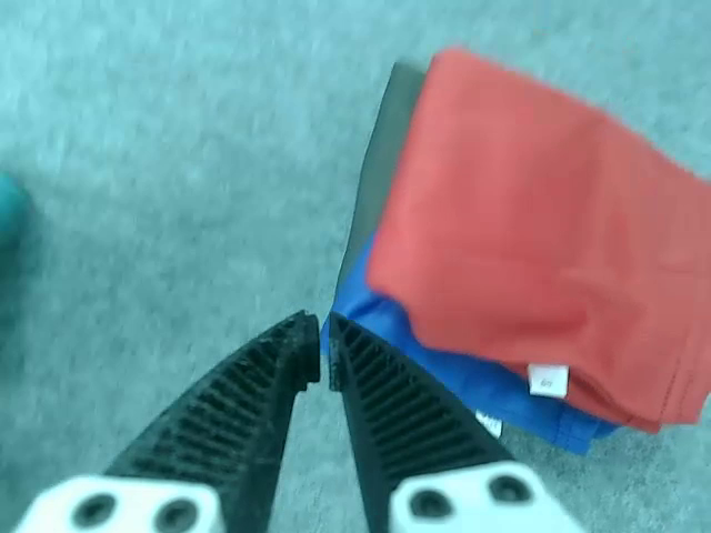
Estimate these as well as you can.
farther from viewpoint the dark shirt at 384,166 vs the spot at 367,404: dark shirt at 384,166
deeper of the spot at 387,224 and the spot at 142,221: spot at 142,221
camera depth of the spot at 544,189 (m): 0.245
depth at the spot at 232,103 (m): 0.302
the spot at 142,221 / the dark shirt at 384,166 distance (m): 0.138
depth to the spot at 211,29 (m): 0.306
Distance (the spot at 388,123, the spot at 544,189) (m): 0.091
